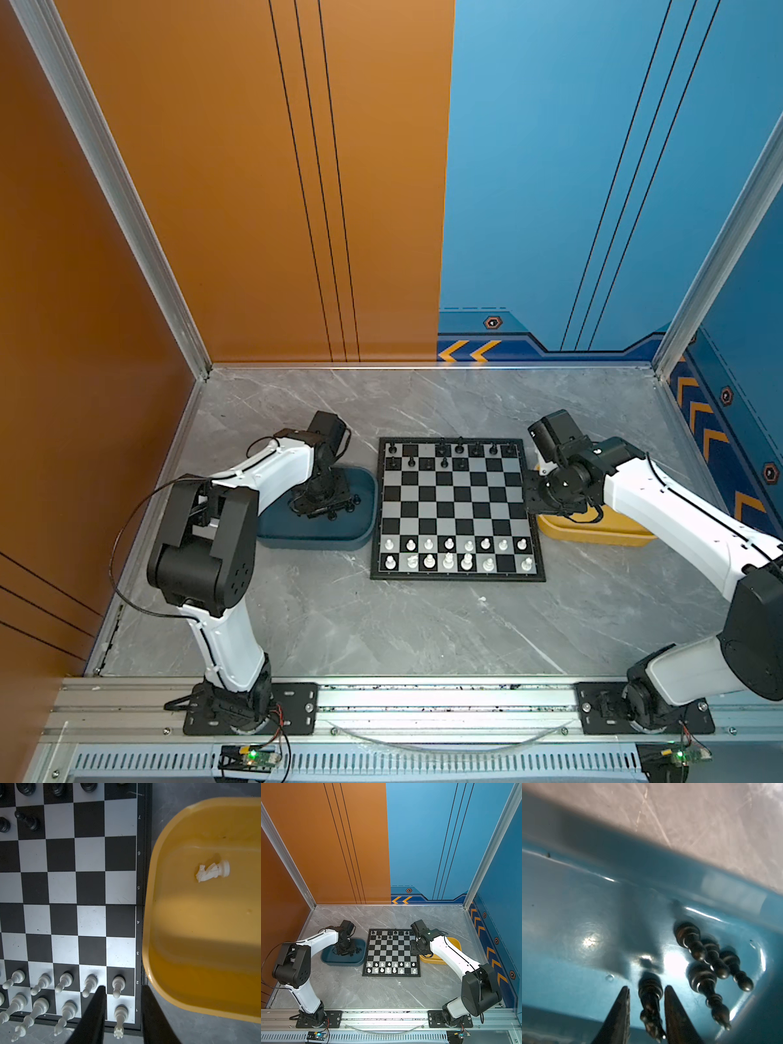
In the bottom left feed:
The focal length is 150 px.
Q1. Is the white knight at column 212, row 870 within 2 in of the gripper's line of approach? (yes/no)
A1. No.

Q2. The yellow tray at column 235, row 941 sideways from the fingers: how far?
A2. Right 13.8 cm.

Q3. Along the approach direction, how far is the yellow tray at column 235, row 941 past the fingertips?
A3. Around 7.9 cm.

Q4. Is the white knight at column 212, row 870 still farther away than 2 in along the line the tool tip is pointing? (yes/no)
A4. Yes.

